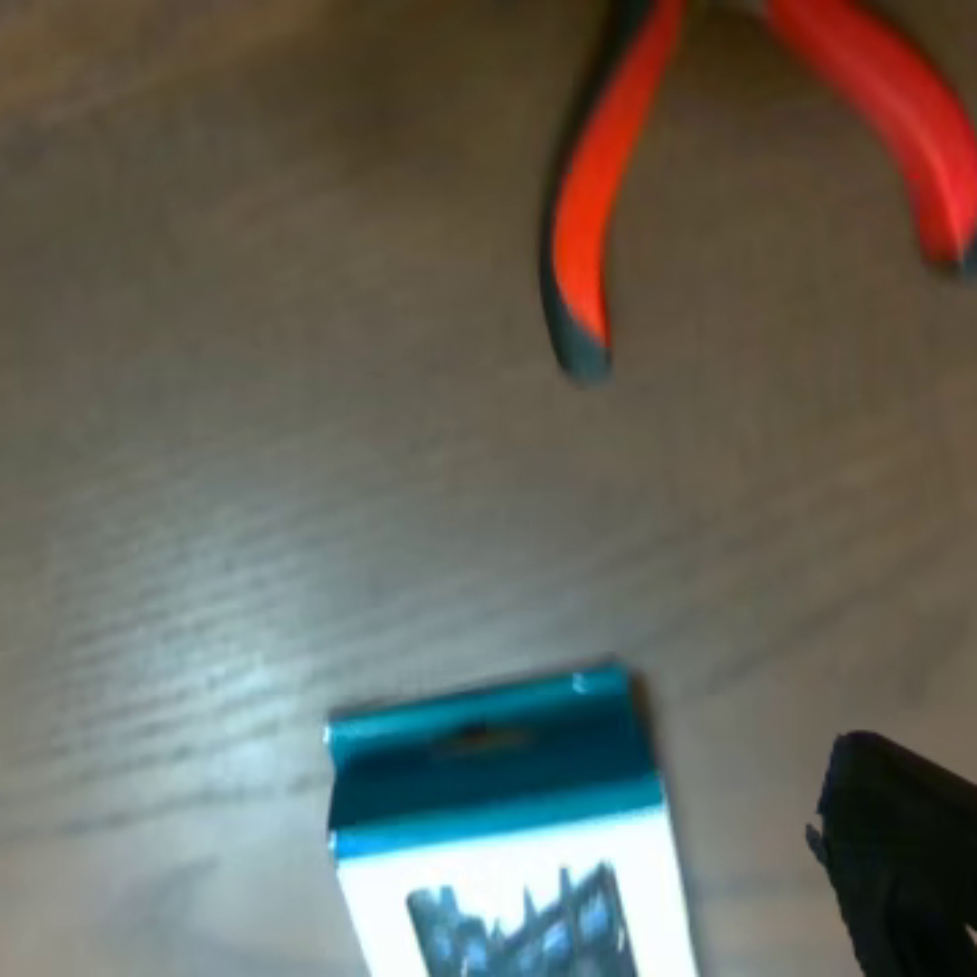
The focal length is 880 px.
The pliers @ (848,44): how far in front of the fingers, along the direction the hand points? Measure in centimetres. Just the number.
10.3
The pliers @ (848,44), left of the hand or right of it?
right
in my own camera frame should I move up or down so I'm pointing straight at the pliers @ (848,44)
up
